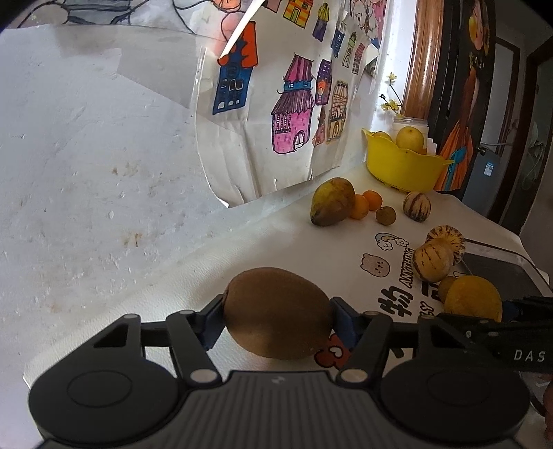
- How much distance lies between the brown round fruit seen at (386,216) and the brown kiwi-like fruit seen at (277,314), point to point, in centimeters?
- 26.4 cm
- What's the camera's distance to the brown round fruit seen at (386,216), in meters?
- It's about 0.326 m away.
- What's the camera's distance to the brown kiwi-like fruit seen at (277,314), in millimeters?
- I'd estimate 117 mm.
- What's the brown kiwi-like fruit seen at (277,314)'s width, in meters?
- Close to 0.054 m.
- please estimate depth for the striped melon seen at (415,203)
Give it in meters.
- The depth is 0.363 m.
